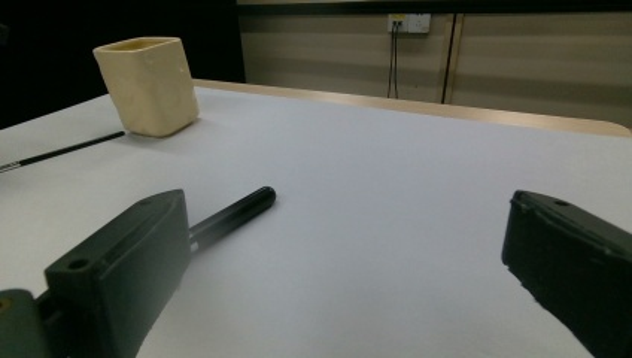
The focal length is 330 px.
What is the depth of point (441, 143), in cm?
34.9
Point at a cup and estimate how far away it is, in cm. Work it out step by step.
Location: (143, 66)
Edges: (113, 96), (189, 76)
Apparent size = sqrt((189 - 113)^2 + (96 - 76)^2) = 79 px
Actual size: about 9.4 cm
Distance from the camera = focal length * actual size / apparent size = 330 * 9.4 / 79 = 39.3 cm
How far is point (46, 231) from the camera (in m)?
0.270
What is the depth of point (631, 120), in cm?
120.1
